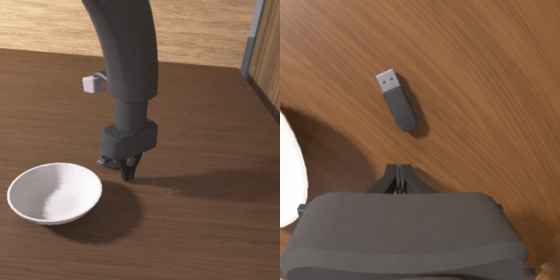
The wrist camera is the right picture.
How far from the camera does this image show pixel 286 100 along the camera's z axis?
123mm

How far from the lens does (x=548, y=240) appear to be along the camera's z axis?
0.250 meters

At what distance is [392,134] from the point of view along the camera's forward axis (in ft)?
0.478

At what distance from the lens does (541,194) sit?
20.0cm

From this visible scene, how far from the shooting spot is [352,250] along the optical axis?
5.2cm

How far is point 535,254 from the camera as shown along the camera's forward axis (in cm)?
25.7

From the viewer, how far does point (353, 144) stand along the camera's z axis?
144 millimetres

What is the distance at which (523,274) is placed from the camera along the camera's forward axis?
0.261 metres

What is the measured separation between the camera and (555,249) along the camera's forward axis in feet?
0.894

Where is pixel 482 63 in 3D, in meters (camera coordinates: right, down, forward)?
(0.047, -0.054, 0.137)
